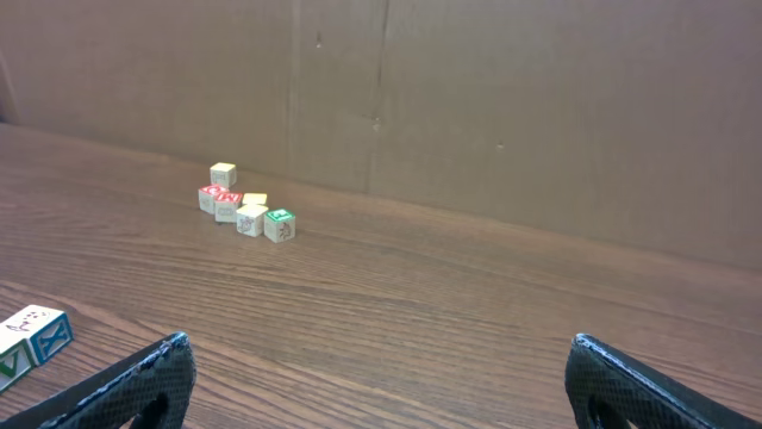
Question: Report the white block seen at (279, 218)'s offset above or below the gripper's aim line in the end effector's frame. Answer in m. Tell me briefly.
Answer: You'd move 0.133 meters down.

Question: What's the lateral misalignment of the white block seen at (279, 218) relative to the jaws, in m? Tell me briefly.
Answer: Close to 0.124 meters to the left.

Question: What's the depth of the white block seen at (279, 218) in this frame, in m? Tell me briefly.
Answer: Looks like 0.477 meters.

